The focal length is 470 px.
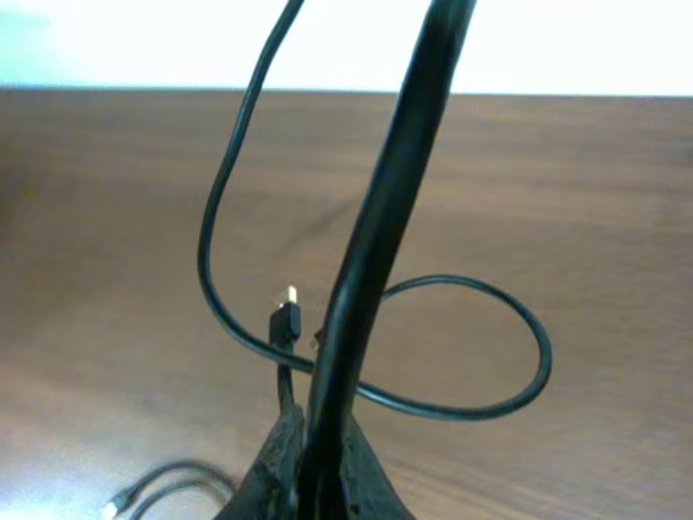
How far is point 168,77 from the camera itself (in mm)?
649

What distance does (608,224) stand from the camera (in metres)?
0.451

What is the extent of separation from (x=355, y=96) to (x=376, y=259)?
54.8 centimetres

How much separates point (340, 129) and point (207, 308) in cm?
26.3

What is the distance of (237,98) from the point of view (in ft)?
2.050

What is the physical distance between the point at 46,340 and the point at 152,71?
38.6 cm

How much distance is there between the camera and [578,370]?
0.413 meters

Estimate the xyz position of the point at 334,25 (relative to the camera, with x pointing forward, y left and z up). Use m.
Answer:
(0.489, 0.013, 0.246)

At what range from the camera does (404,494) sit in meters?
0.410

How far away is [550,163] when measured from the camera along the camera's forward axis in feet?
1.596

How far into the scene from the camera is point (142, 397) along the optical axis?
0.503m

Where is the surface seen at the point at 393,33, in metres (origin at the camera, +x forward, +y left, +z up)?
(0.484, -0.048, 0.233)

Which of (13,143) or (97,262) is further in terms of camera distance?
(13,143)

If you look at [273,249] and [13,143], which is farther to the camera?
[13,143]

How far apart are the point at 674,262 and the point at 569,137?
156 millimetres

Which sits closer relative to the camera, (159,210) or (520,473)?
(520,473)

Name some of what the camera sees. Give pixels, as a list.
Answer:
- raised cable (389,217)
- hanging plug (285,312)
- thin strand (546,353)

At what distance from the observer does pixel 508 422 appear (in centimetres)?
41.1
